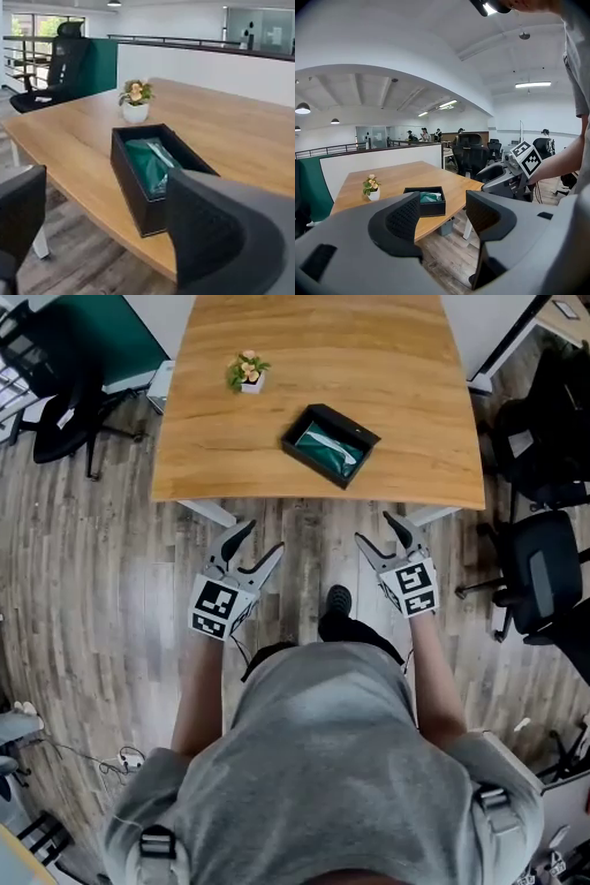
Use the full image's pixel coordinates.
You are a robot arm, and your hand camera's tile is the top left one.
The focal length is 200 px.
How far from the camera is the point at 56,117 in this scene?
646 millimetres

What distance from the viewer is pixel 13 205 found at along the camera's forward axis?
0.228 ft

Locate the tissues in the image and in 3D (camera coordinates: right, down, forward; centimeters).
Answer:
(152, 163), at (0.8, 2.8, 35.9)

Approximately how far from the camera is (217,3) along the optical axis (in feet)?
16.066

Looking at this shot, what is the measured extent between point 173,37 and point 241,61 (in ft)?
19.052

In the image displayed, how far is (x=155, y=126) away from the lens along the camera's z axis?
1.569 feet

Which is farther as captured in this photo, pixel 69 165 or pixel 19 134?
pixel 19 134

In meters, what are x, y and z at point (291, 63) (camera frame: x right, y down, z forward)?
(0.748, -0.358, 0.870)

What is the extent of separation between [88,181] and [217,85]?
976 millimetres

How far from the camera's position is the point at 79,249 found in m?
1.064

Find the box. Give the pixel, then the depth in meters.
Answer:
[133,194], 0.352 meters

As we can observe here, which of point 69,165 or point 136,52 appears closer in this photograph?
point 69,165

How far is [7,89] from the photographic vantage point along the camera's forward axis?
2.973 meters

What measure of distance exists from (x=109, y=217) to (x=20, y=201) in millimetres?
310

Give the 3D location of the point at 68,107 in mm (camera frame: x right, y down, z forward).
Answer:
(-308, -146, 736)

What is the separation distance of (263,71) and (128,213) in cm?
100.1

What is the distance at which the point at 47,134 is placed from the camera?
0.551 meters

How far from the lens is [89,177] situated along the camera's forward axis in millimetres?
440

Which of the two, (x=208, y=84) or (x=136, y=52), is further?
(x=136, y=52)
